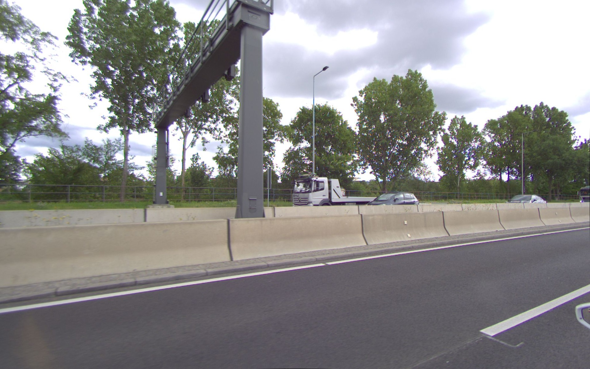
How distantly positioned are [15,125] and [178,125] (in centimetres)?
1177

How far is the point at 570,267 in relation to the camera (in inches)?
233

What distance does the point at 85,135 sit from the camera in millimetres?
27440

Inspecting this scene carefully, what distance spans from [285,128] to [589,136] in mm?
80659

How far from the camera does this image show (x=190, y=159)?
29.7 m

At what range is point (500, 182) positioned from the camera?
71.4m

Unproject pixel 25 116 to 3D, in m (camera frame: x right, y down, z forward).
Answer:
(-18.97, -4.70, 21.08)

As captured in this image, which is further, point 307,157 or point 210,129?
point 307,157

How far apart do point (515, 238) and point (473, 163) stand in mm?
52636

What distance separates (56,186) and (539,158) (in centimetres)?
7058

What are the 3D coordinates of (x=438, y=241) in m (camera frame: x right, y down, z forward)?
(3.88, 1.44, 8.29)

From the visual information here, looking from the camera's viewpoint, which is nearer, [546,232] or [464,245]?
[464,245]

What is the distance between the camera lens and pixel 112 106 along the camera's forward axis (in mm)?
26106

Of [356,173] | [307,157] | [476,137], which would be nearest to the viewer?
[307,157]

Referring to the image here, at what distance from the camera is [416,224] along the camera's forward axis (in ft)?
29.3

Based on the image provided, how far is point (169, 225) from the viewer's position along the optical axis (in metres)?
5.30

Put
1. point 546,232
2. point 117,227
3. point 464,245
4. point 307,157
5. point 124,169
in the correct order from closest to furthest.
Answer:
point 117,227
point 464,245
point 546,232
point 124,169
point 307,157

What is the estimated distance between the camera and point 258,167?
7.70 m

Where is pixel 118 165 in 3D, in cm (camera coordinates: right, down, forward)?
(-1636, -182, 2772)

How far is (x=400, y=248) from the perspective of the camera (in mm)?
7377

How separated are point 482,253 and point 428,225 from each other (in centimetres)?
223

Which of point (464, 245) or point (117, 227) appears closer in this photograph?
point (117, 227)

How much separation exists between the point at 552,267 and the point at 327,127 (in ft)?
95.7
